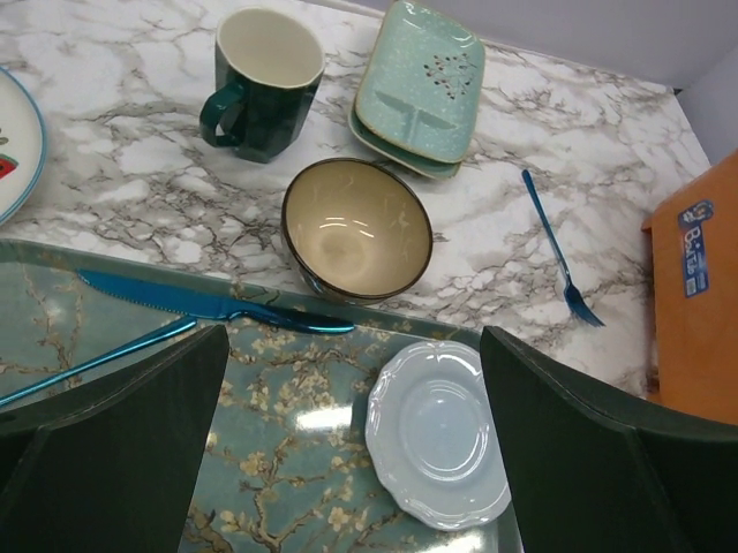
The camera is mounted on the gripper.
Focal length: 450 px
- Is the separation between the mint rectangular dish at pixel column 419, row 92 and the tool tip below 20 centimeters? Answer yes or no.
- No
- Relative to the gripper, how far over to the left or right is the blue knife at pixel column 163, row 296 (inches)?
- For the fingers to line up with the blue knife at pixel column 163, row 296, the hand should shift 6.1 inches to the left.
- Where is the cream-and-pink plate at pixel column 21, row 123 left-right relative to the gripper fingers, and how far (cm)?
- The TCP must translate sideways to align with the cream-and-pink plate at pixel column 21, row 123, by 27.6 centimeters to the left.
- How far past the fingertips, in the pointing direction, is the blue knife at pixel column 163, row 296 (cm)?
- Along where the gripper points, the separation between its tips and the blue knife at pixel column 163, row 296 is 13.2 centimeters.
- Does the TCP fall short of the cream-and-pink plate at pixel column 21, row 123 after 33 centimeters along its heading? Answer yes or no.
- No
